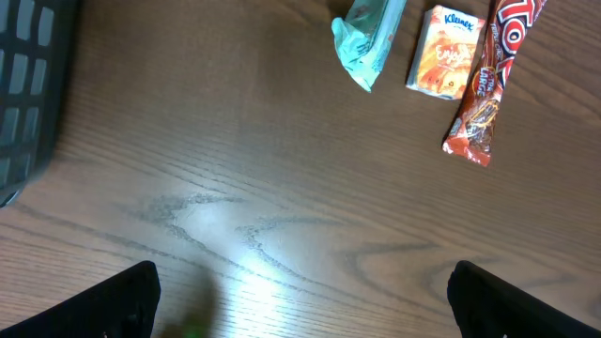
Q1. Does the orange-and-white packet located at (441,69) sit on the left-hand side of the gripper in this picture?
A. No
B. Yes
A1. A

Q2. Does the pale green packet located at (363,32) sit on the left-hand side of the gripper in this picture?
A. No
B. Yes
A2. A

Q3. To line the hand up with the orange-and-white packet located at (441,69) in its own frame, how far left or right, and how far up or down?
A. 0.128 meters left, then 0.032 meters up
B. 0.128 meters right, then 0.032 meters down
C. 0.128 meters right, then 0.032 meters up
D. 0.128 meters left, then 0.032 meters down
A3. C

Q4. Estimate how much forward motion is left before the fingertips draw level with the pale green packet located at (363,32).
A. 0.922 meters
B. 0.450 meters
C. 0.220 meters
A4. C

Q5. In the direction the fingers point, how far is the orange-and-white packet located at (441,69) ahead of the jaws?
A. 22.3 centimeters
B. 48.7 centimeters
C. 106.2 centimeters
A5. A

